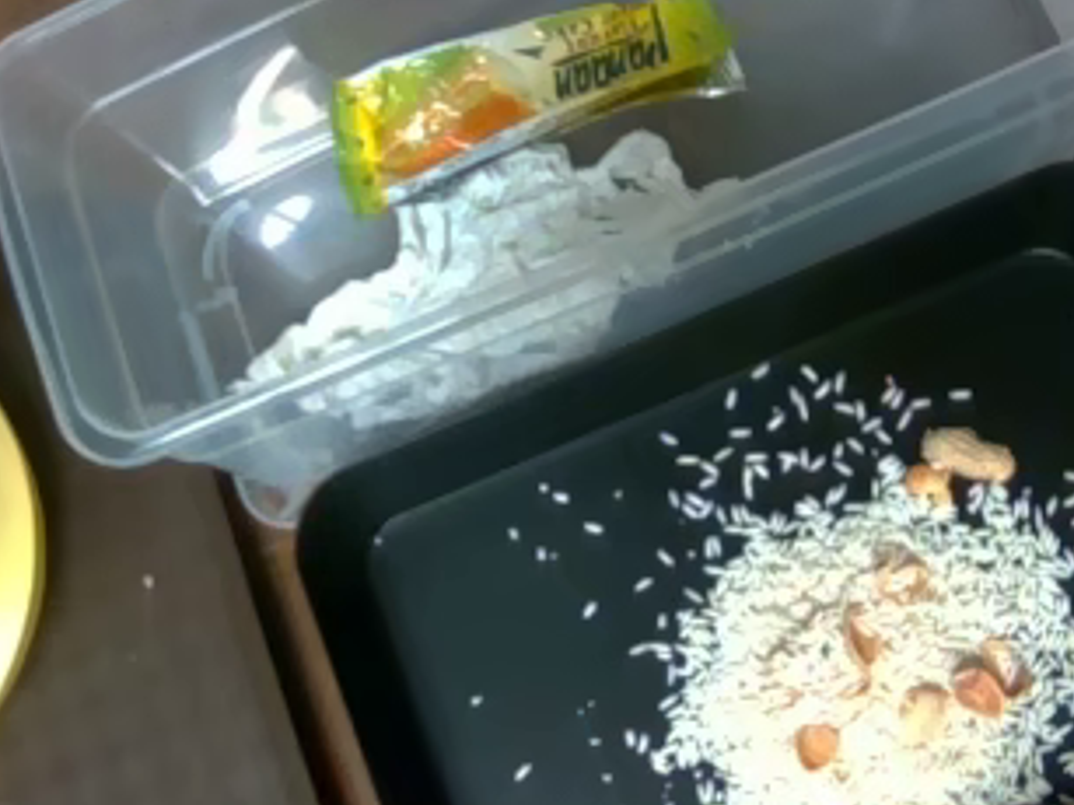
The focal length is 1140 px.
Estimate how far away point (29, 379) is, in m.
0.41
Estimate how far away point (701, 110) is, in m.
0.38
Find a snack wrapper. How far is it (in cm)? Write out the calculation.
Location: (453, 103)
Endpoints: (337, 152), (721, 21)
Size in the image = √((721 - 337)² + (152 - 21)²) = 406 px
True size ≈ 13.3 cm
Depth = focal length × true size / size in the image = 1140 × 13.3 / 406 = 37.3 cm
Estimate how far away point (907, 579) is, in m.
0.35
